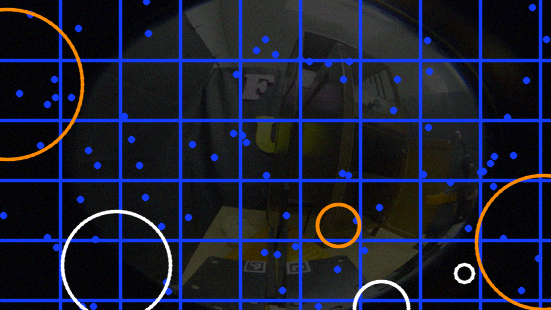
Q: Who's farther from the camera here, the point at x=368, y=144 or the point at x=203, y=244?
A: The point at x=368, y=144.
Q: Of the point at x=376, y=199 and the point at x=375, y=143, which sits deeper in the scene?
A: The point at x=375, y=143, by depth.
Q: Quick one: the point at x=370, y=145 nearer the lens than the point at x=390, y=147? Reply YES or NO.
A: NO
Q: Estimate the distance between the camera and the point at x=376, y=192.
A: Around 58.6cm.
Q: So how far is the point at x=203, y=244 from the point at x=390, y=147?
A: I get 104.9cm.
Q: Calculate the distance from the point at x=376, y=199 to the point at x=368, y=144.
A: ~38.1cm
